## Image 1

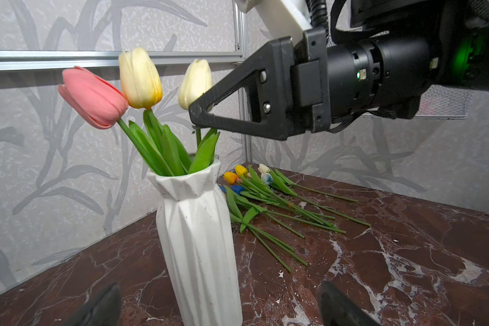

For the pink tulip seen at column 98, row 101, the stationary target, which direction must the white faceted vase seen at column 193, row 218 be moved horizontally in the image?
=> left
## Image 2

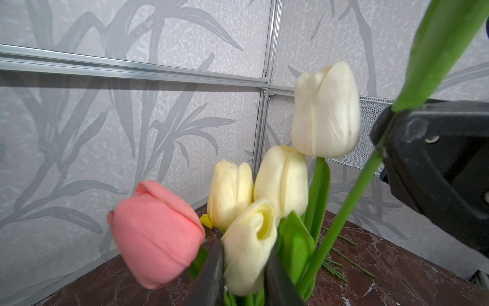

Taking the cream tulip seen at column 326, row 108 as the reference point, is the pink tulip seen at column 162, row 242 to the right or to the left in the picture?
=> left
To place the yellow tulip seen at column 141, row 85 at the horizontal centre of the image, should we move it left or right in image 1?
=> right
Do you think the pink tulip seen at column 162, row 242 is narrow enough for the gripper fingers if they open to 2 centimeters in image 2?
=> no
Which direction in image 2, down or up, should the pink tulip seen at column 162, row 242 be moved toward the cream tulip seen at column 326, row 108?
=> up
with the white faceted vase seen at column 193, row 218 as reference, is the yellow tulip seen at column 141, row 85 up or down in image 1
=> up
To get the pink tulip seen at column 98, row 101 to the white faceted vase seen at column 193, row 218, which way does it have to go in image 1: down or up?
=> down
